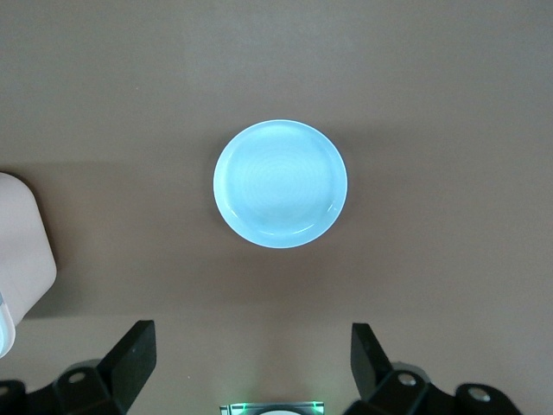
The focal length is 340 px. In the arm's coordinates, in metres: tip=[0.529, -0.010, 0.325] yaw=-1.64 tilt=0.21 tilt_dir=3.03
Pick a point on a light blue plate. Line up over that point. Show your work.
Light blue plate: pixel (281, 177)
Spot straight below the gripper: (270, 177)
Error right in the picture ≈ 0.016 m
Error up in the picture ≈ -0.001 m
Picture right, in the arm's axes = (cos(yaw), sin(yaw)) = (cos(-1.64), sin(-1.64)) = (-0.069, -0.998)
Picture up, in the arm's axes = (-sin(yaw), cos(yaw)) = (0.998, -0.069)
Move = error right * picture right + error up * picture up = 0.016 * (-0.069, -0.998) + (-0.001) * (0.998, -0.069) = (-0.002, -0.016) m
New position = tip + move = (0.529, -0.010) + (-0.002, -0.016) = (0.527, -0.026) m
Length of the move = sqrt((-0.002)^2 + (-0.016)^2) = 0.016 m
Already lined up (within 0.02 m)? 0.016 < 0.02, so yes
